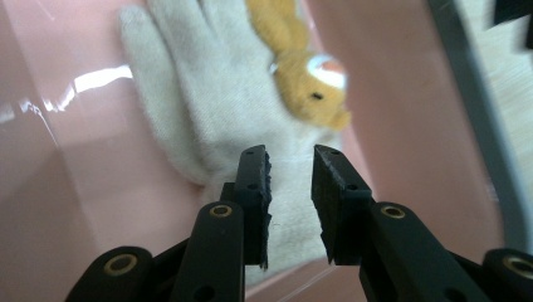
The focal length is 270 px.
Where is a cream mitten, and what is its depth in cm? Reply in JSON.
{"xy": [200, 57], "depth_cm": 12.3}
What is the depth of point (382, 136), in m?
0.180
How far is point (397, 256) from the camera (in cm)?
5.2
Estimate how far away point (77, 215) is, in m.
0.137
